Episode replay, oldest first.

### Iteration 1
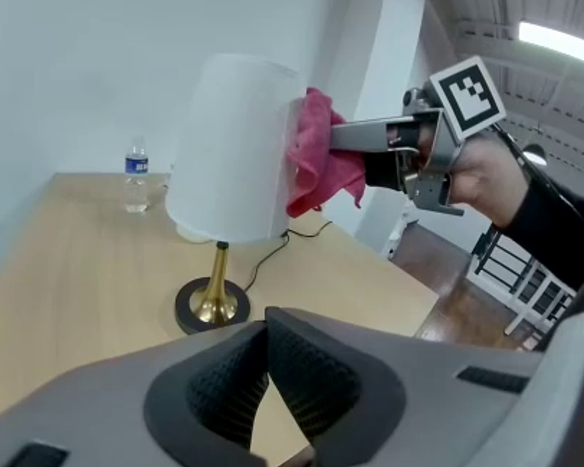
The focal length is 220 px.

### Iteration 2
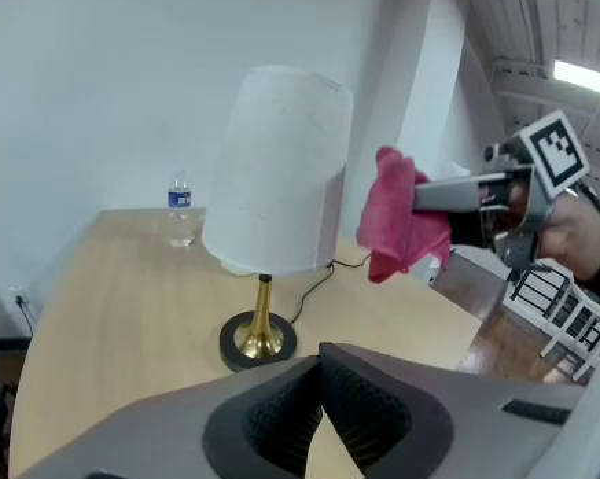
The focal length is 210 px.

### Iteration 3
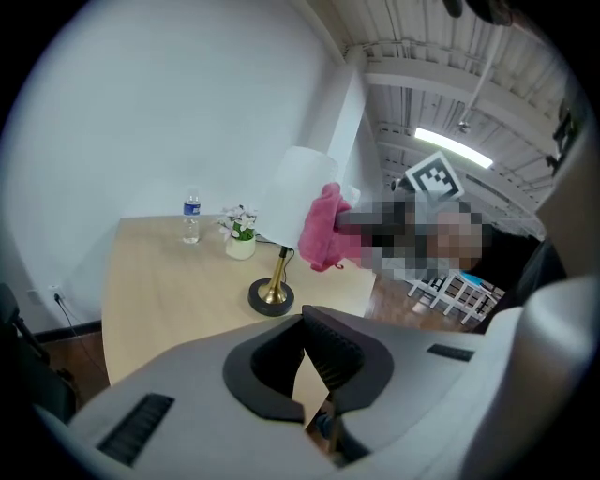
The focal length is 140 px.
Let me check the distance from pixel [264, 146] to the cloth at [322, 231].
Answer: 1048 mm
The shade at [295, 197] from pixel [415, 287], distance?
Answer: 3045 mm
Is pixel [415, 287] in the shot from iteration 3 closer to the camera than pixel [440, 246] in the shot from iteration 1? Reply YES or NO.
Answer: YES
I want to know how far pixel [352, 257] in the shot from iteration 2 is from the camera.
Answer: 730 mm
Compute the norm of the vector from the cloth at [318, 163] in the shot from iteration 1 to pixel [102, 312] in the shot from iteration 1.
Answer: 395 mm
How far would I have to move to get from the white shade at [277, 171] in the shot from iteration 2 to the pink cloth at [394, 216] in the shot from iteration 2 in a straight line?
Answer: 105 mm
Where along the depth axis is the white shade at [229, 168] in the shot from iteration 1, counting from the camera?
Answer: 182 mm
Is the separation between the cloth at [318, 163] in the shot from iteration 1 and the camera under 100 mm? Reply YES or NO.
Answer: NO
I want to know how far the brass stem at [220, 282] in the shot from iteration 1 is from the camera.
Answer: 326 mm
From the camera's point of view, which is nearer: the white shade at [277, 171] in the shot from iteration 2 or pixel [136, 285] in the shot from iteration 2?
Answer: the white shade at [277, 171] in the shot from iteration 2
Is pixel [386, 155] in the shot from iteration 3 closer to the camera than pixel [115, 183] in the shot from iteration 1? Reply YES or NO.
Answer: NO
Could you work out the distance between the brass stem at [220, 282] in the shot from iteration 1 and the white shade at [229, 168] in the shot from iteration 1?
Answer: 206 mm
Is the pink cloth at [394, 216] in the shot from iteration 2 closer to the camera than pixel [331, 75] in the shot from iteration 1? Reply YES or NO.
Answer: YES
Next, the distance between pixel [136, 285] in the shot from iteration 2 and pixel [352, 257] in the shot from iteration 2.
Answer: 648 mm
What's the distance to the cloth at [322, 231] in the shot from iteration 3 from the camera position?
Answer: 200 mm
